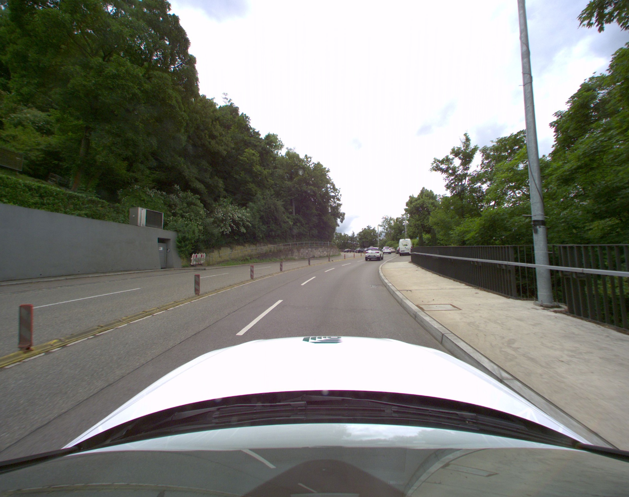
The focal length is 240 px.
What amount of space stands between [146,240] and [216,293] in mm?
11390

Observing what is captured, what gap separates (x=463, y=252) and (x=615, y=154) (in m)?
4.16

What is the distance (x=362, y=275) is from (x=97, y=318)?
11.1 metres

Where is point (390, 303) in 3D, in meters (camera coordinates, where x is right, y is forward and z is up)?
(1.98, 6.52, -1.54)

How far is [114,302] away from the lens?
6741mm

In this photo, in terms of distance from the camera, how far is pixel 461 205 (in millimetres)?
15117

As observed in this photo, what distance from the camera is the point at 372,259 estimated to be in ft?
102

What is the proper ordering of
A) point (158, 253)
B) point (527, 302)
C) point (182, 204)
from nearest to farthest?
1. point (527, 302)
2. point (158, 253)
3. point (182, 204)

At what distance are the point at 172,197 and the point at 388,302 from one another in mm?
21910

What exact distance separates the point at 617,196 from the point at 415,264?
39.9 feet

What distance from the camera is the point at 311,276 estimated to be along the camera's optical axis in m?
12.9

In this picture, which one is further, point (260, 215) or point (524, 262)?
point (260, 215)

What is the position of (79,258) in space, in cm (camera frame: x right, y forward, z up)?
(-1229, 1211, -57)

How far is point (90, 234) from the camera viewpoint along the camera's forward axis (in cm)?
1280

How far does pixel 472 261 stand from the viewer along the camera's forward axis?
778cm

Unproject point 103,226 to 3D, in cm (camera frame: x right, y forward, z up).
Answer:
(-1231, 1342, 118)

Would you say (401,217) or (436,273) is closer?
(436,273)

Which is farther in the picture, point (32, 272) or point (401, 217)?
point (401, 217)

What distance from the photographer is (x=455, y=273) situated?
9.20 metres

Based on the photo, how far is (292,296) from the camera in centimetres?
753

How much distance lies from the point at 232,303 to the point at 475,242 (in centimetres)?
871

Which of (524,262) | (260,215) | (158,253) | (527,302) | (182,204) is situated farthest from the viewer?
(260,215)

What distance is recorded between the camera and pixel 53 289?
28.7 feet
